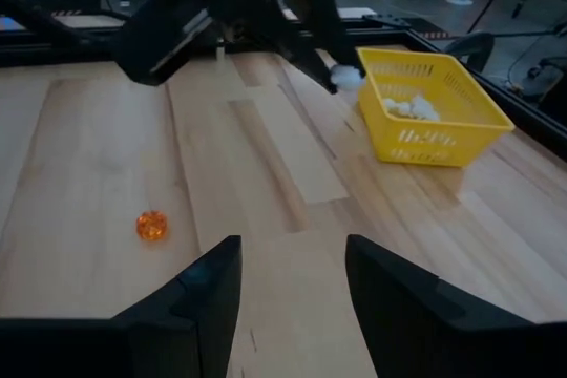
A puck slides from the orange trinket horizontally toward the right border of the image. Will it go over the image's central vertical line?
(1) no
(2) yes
2

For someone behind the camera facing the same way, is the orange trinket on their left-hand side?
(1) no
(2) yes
2

